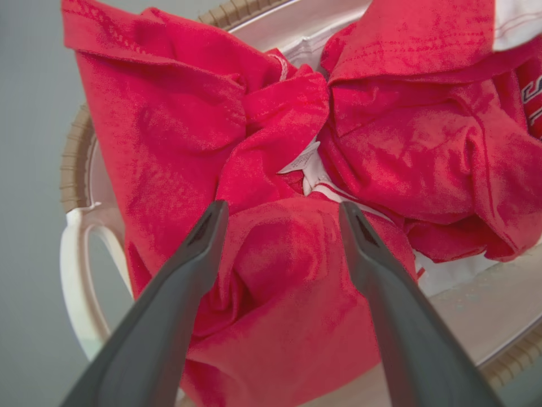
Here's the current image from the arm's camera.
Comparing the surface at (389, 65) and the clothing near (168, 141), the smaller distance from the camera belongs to the clothing near (168, 141).
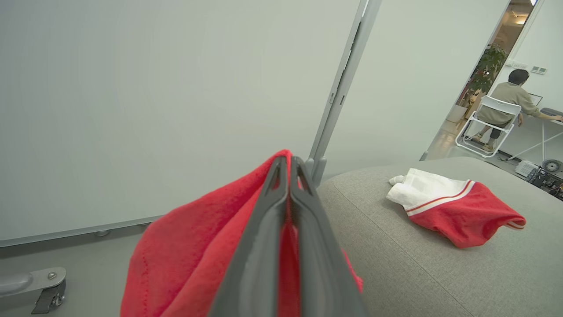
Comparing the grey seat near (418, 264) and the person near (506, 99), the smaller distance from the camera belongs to the grey seat.
